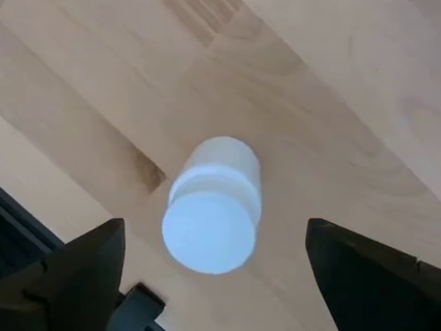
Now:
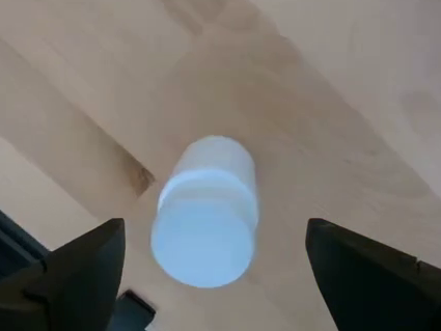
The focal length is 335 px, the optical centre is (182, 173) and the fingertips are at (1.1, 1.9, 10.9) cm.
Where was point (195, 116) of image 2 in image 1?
[204, 119]
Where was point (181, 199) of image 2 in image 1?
[190, 194]
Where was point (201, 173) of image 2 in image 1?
[209, 170]
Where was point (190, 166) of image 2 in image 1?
[199, 164]
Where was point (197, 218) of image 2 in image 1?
[204, 210]
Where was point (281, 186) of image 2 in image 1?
[285, 184]
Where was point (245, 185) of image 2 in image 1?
[250, 182]
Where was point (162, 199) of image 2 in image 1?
[172, 194]
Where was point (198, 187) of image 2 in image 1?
[206, 183]
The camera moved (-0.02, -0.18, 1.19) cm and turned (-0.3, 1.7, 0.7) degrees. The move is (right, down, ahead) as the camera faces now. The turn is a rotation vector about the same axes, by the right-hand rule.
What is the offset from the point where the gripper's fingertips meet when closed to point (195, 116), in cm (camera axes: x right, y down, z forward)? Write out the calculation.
Match in image 1: (204, 119)
Lens distortion: small
Corrected for the turn = (204, 119) rotated by (0.3, -1.7, -0.7) degrees = (193, 117)
Shift in x = 193 - 195 = -2 px, too small to triangulate
Depth ~ 17.3 cm
Right of the camera = (x - centre x) * depth / focal length = (195 - 182) * 17.3 / 335 = 0.7 cm
Down from the camera = (y - centre y) * depth / focal length = (116 - 173) * 17.3 / 335 = -2.9 cm
Offset = (right, down, depth) - fingertips = (0.7, -2.9, 17.3) - (1.1, 1.9, 10.9) = (-0.4, -4.8, 6.4) cm
Is that point where the fingertips would close? no
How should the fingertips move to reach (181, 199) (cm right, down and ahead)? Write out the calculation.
Match in image 1: (190, 194)
Lens distortion: small
Corrected for the turn = (190, 194) rotated by (0.3, -1.7, -0.7) degrees = (180, 192)
Shift in y = 192 - 199 = -7 px, too small to triangulate
Depth ~ 11.7 cm
Right of the camera = (x - centre x) * depth / focal length = (181 - 182) * 11.7 / 335 = 0.0 cm
Down from the camera = (y - centre y) * depth / focal length = (199 - 173) * 11.7 / 335 = 0.9 cm
Offset = (right, down, depth) - fingertips = (0.0, 0.9, 11.7) - (1.1, 1.9, 10.9) = (-1.1, -1.0, 0.8) cm
Is that point where the fingertips would close? maybe
